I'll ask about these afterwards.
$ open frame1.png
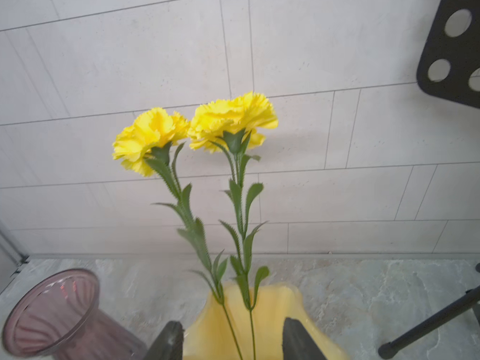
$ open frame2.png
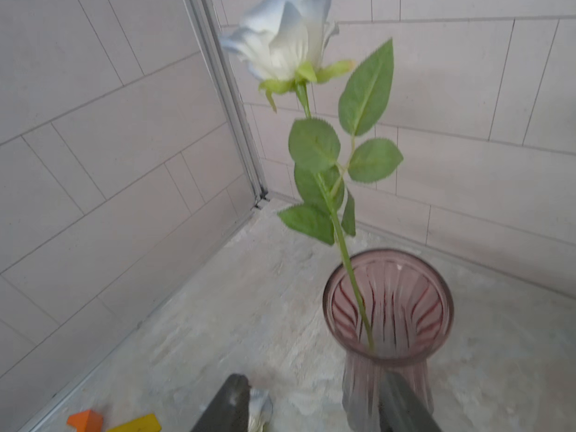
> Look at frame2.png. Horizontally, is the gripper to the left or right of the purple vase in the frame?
left
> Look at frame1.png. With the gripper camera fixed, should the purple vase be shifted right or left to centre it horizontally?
right
